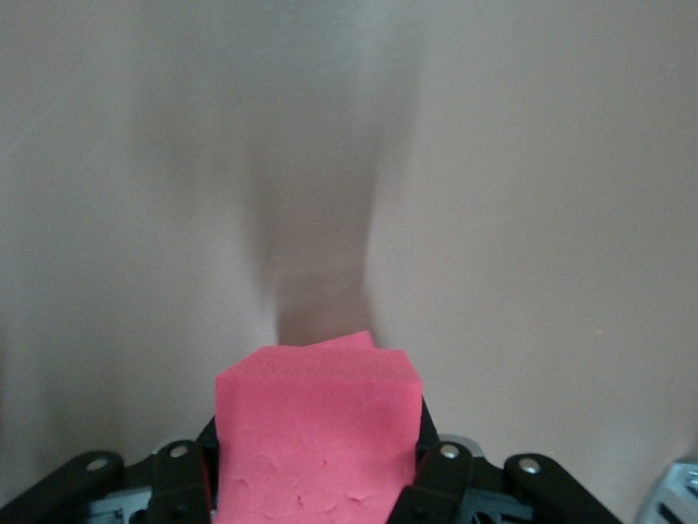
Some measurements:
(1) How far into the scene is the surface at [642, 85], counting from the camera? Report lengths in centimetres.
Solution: 24.7 centimetres
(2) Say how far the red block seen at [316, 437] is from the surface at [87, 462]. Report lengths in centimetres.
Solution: 5.8 centimetres
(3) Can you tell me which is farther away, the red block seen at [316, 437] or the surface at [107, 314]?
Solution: the surface at [107, 314]
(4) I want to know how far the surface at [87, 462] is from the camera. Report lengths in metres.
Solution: 0.105 metres
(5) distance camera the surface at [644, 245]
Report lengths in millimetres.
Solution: 277 millimetres
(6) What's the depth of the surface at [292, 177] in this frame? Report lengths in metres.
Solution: 0.236 metres
